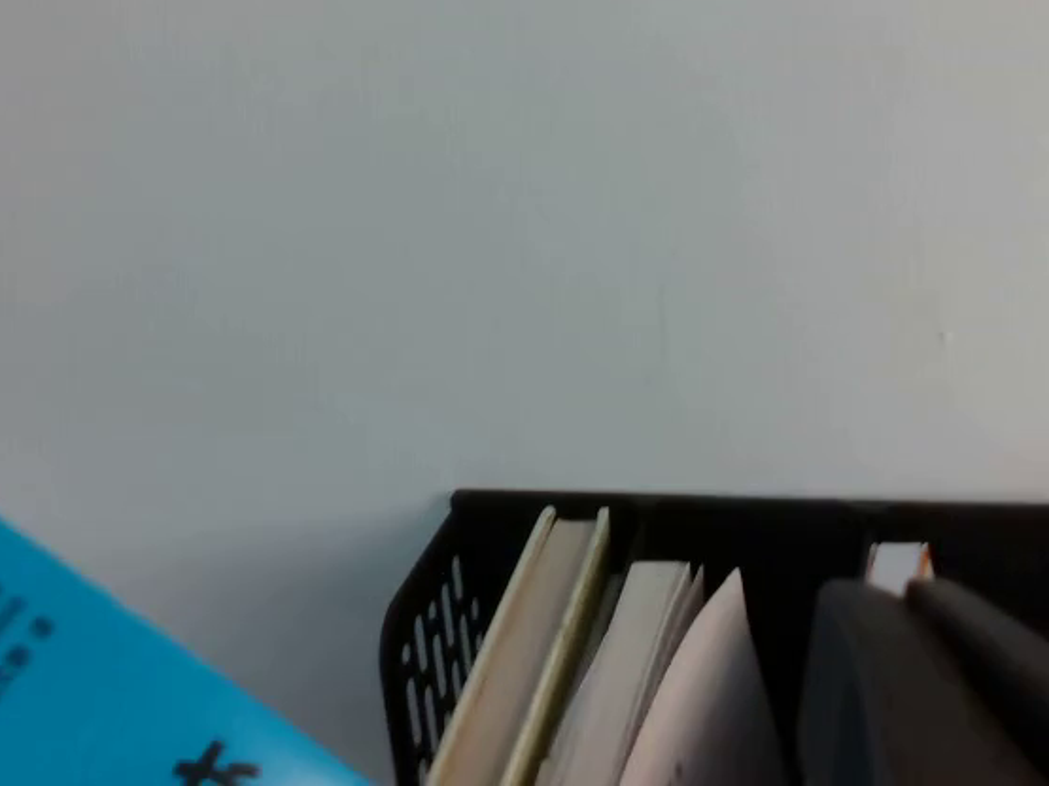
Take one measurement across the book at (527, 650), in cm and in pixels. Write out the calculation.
True size ≈ 3.1 cm
Edge pixels: (488, 635), (571, 668)
Size in the image = √((571 - 488)² + (668 - 635)²) = 89 px
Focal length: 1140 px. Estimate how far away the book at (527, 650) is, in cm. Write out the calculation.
Depth = focal length × true size / size in the image = 1140 × 3.1 / 89 = 39.7 cm
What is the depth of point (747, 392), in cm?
42.6
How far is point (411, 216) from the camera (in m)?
0.438
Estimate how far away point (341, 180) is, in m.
0.441
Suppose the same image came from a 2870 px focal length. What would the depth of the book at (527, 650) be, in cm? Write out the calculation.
Depth = focal length × true size / size in the image = 2870 × 3.1 / 89 = 100.0 cm
